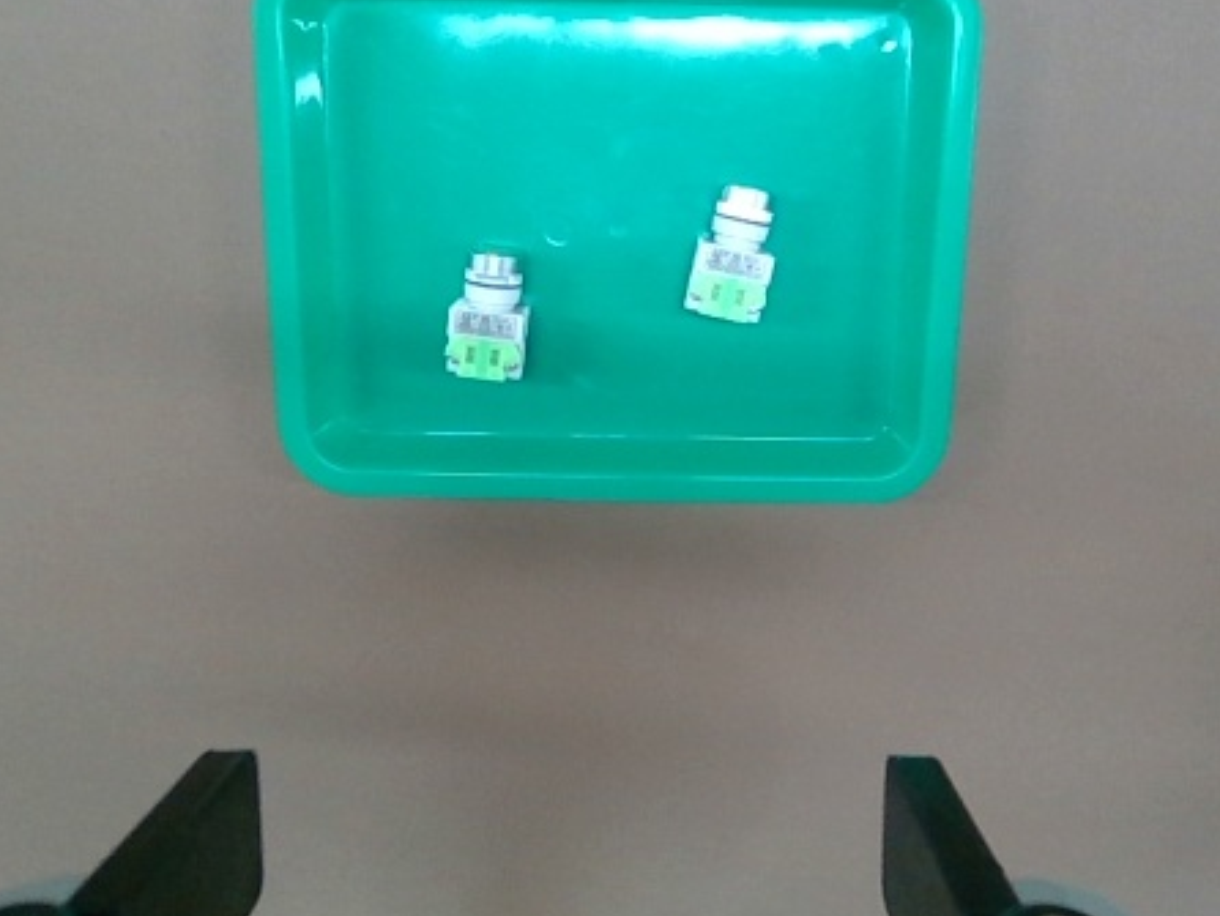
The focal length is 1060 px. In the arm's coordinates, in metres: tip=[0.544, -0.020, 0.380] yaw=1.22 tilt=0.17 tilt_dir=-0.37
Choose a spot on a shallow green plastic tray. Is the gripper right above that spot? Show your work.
Shallow green plastic tray: at (553, 105)
Where the gripper would land: (624, 308)
Error right in the picture ≈ -0.033 m
Error up in the picture ≈ 0.101 m
Picture right, in the arm's axes = (cos(yaw), sin(yaw)) = (cos(1.22), sin(1.22)) = (0.344, 0.939)
Picture up, in the arm's axes = (-sin(yaw), cos(yaw)) = (-0.939, 0.344)
Move = error right × picture right + error up × picture up = -0.033 × (0.344, 0.939) + 0.101 × (-0.939, 0.344) = (-0.106, 0.004) m
Goal = tip + move = (0.544, -0.020) + (-0.106, 0.004) = (0.438, -0.016) m
Distance to move = √((-0.106)² + 0.004²) = 0.106 m
Lined up (within 0.02 m)? 0.106 ≥ 0.02, so no
